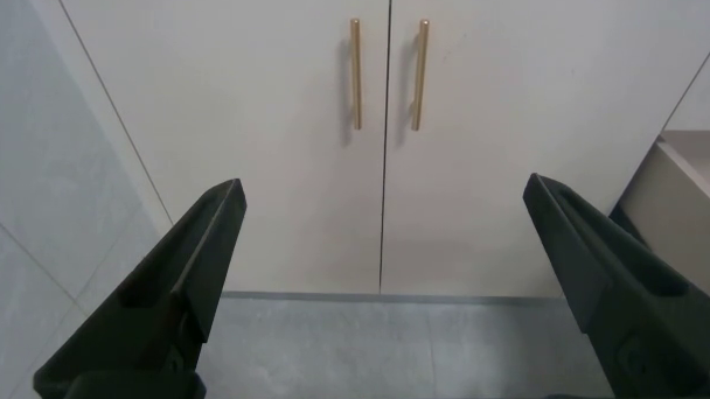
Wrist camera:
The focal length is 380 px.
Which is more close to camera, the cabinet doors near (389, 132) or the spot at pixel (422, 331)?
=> cabinet doors near (389, 132)
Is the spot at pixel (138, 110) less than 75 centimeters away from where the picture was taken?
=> yes
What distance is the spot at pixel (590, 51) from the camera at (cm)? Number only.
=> 45.8
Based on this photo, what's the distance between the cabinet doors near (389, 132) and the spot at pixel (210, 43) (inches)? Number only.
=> 10.1
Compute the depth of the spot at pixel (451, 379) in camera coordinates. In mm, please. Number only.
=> 810
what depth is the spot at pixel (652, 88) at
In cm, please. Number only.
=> 48.8
